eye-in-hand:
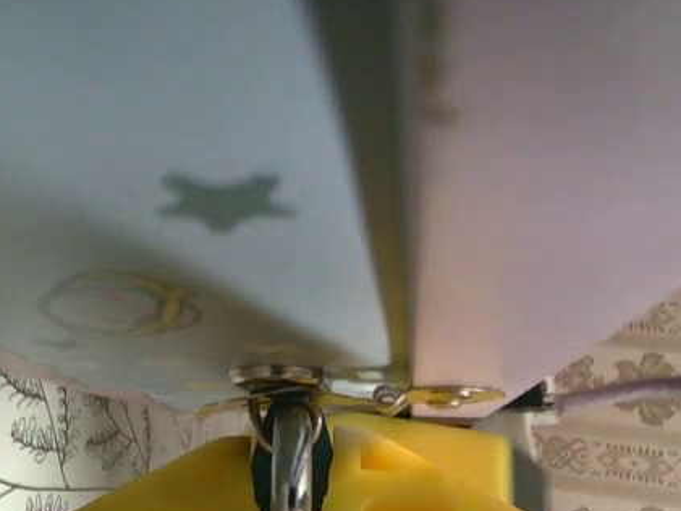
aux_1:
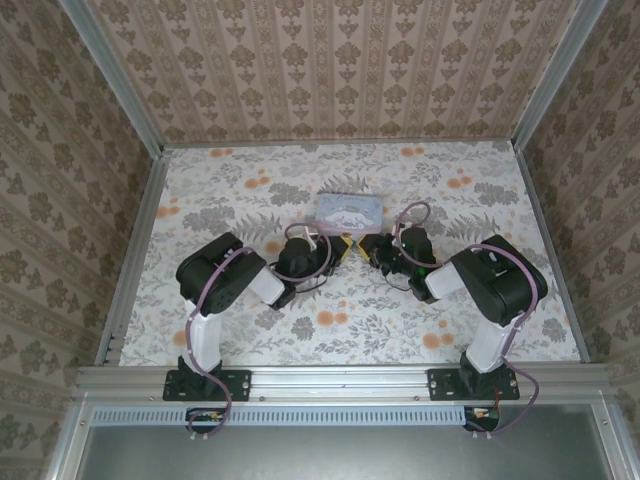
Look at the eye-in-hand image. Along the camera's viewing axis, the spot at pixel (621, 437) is 62.9 cm out.
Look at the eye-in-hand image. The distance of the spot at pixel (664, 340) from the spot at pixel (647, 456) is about 11.1 cm.
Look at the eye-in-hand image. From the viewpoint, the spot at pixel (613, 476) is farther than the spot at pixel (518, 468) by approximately 49.1 cm.
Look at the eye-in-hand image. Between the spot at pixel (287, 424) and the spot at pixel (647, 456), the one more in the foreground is the spot at pixel (287, 424).
